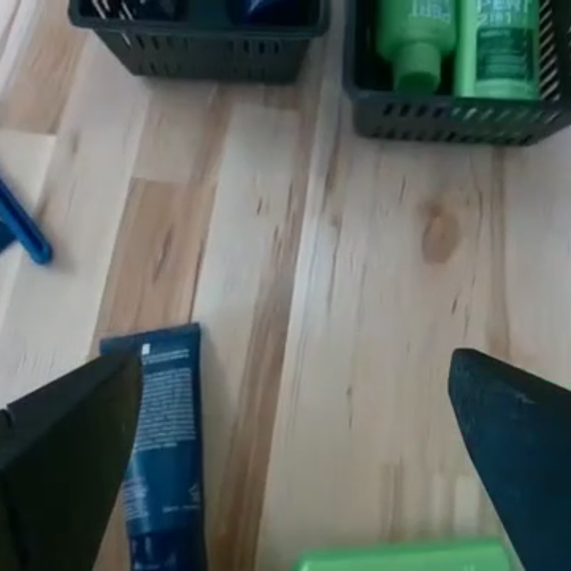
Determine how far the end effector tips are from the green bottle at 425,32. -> 20.8 cm
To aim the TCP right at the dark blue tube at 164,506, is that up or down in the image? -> down
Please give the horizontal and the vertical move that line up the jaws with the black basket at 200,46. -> 3.3 cm left and 8.0 cm up
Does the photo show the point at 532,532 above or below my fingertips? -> below
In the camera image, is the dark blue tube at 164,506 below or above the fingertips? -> below
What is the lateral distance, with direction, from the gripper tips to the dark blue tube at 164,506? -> 4.3 cm left
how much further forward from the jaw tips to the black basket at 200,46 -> 15.8 cm
